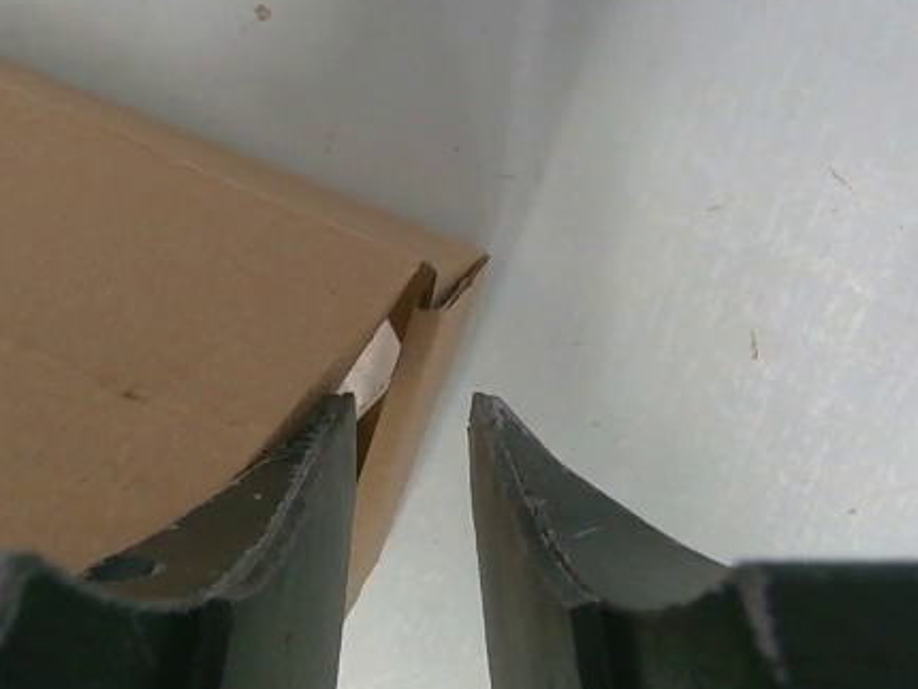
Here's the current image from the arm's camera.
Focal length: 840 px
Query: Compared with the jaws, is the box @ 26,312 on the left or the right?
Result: left
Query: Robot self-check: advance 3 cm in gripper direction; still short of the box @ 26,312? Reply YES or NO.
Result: NO
